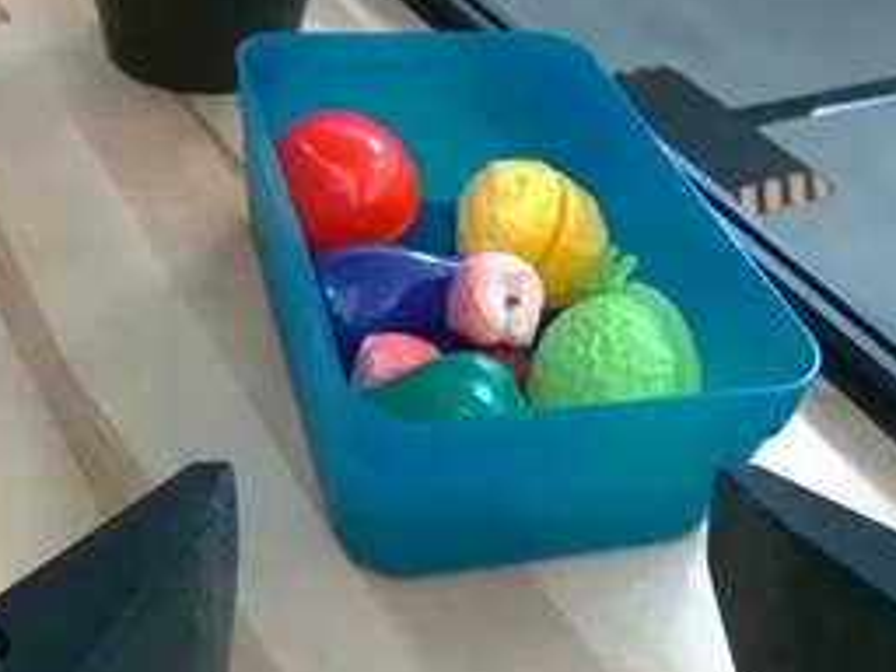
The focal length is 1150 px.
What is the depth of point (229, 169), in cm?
43.4
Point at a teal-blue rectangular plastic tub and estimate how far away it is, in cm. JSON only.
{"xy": [460, 495], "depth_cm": 27.8}
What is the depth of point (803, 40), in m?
2.56
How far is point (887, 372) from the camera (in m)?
0.37
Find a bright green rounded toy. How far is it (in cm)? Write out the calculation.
Position in the image: (617, 355)
Endpoints: (535, 352), (692, 336)
Apparent size = √((692 - 535)² + (352 - 336)²) = 158 px
Physical size ≈ 4.4 cm
Depth = focal length × physical size / apparent size = 1150 × 4.4 / 158 = 32.0 cm
